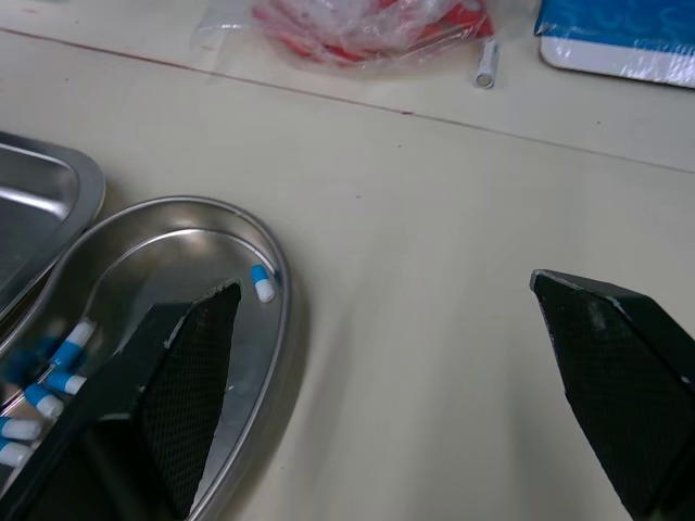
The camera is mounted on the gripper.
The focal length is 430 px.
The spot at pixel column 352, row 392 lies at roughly 6.9 inches from the camera.
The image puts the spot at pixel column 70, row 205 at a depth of 8.9 inches.
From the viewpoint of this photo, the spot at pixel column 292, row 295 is 7.3 inches away.
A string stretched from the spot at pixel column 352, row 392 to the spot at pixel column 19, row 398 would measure 5.4 inches.
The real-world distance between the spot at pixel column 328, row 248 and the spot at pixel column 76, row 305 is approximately 4.7 inches.
